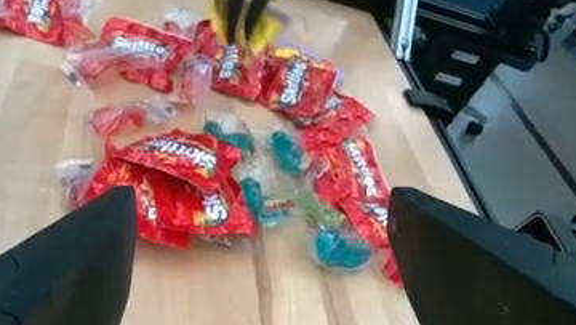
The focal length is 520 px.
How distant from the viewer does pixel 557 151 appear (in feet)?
8.207

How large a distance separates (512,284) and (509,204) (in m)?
2.127

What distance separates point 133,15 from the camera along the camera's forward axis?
50.6cm

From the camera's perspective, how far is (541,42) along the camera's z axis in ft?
2.881

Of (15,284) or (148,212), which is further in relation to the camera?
(148,212)

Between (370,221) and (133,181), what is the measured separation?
0.185 metres

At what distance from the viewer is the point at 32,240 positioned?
0.246 feet

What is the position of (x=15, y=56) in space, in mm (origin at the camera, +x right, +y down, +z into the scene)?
(-223, -86, 394)

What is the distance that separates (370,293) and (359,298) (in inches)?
0.47

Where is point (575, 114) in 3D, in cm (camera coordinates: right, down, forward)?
(148.3, -25.9, 289.1)

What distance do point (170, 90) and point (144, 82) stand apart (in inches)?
0.92

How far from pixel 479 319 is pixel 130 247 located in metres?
0.063

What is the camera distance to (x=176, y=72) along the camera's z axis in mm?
461

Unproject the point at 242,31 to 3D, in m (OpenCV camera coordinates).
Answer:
(-0.036, -0.102, 0.395)

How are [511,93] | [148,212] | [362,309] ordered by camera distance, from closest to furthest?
1. [148,212]
2. [362,309]
3. [511,93]

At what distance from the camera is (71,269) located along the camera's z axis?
0.071 metres

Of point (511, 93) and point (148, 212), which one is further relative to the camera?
point (511, 93)

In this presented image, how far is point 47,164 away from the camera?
0.338 metres

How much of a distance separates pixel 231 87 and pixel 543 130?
8.110ft

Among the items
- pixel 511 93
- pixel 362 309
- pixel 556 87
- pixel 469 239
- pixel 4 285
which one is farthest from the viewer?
pixel 556 87

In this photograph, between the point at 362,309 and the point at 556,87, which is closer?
the point at 362,309

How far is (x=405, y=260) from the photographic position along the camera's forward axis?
4.02 inches

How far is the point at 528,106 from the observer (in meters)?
2.750
